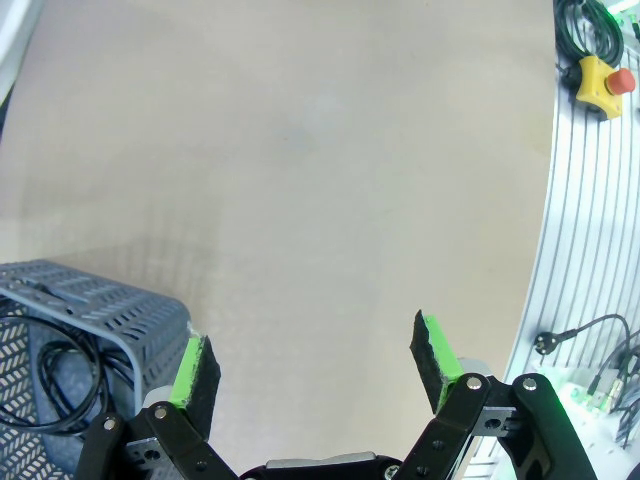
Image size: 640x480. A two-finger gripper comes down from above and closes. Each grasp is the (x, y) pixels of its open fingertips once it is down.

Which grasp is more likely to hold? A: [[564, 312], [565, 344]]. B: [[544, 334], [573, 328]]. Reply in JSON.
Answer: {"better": "A", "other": "too_narrow"}

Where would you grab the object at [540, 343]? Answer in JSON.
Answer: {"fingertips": [[559, 313], [559, 349]]}

